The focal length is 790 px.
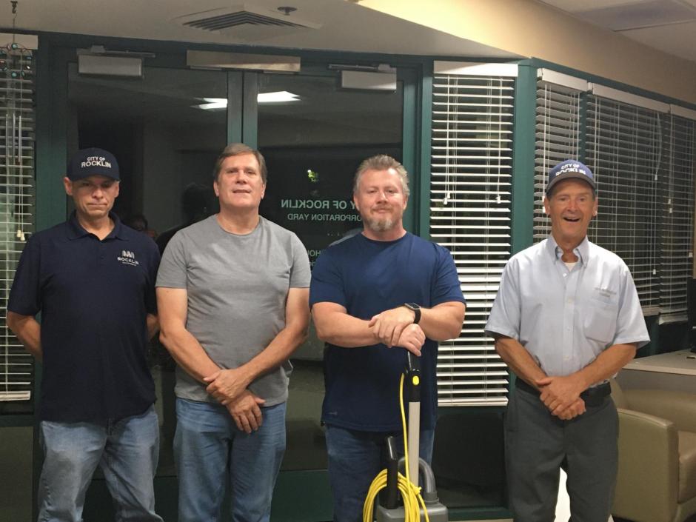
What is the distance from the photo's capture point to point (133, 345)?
2.91 meters

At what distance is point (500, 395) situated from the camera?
13.7 ft

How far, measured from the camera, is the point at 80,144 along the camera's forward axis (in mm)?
3801

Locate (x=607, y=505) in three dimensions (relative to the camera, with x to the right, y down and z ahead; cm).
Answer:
(99, 93, 302)

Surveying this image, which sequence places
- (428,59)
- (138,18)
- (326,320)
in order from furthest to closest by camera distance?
(428,59) > (138,18) > (326,320)

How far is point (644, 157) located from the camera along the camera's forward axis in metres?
5.05

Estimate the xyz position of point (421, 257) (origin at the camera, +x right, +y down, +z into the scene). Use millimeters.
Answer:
(249, -12, 2668)

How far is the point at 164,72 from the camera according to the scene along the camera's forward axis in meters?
3.89

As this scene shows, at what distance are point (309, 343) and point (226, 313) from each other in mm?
1298

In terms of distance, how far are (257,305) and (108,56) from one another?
163 cm

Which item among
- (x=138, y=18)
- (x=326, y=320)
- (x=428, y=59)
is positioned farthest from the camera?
(x=428, y=59)

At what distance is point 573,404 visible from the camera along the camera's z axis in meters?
2.95

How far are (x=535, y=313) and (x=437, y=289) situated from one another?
59 cm

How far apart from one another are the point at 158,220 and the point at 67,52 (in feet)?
2.94

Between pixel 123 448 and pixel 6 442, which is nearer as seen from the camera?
pixel 123 448

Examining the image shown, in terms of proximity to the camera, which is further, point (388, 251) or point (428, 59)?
point (428, 59)

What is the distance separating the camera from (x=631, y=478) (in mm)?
4000

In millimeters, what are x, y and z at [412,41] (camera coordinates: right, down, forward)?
(308, -1047, 3764)

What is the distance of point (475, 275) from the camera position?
4.15 meters

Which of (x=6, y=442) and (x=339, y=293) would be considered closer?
(x=339, y=293)

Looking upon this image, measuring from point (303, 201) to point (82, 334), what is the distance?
1574mm

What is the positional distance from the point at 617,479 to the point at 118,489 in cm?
253

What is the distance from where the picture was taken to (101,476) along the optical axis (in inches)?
152
